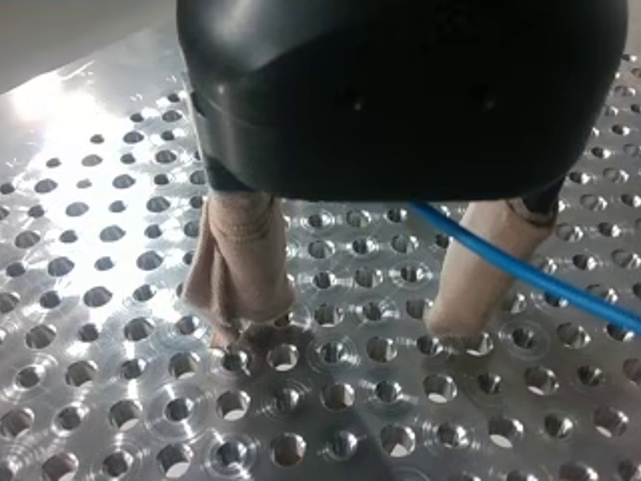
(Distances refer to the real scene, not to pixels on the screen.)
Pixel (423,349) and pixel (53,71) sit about 22.4 cm from each other.
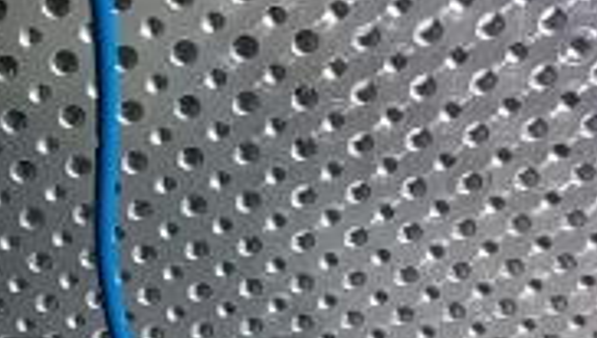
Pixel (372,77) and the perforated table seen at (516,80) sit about 4.9 cm from each other.
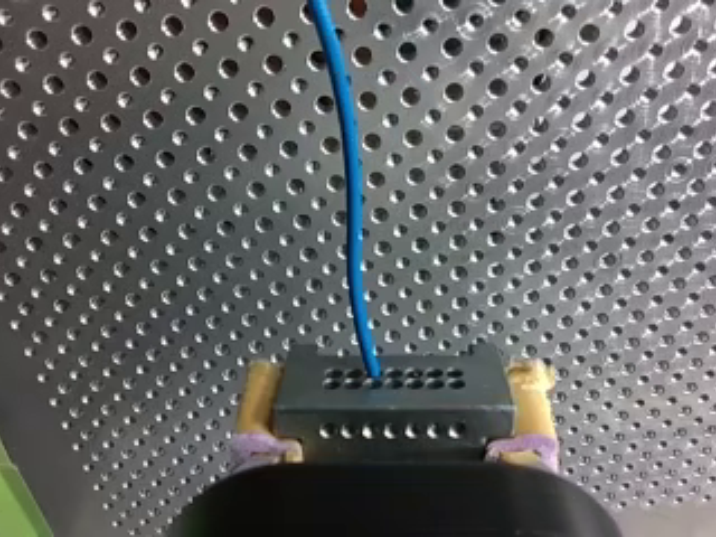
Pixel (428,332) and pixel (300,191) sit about 11.5 cm from each other.
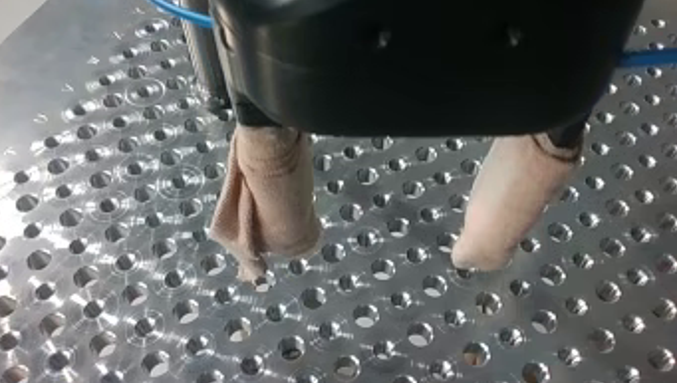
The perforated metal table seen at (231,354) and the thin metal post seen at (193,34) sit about 12.8 cm from each other.
